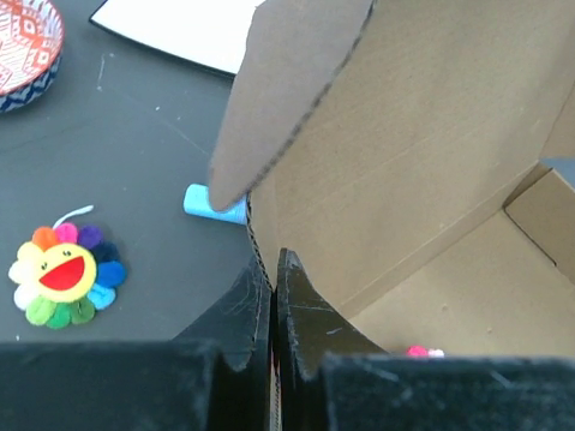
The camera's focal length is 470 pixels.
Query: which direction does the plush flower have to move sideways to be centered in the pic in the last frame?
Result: right
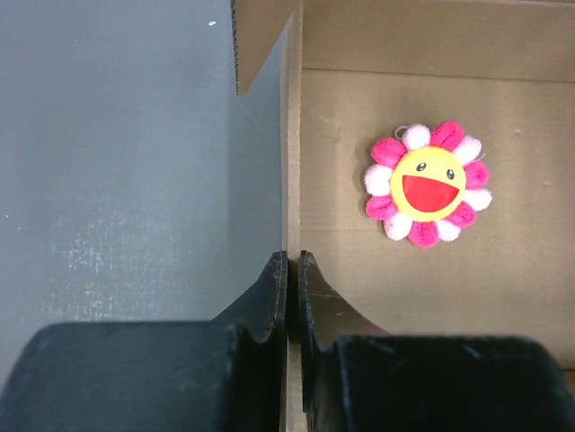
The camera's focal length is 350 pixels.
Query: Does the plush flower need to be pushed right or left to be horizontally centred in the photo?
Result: left
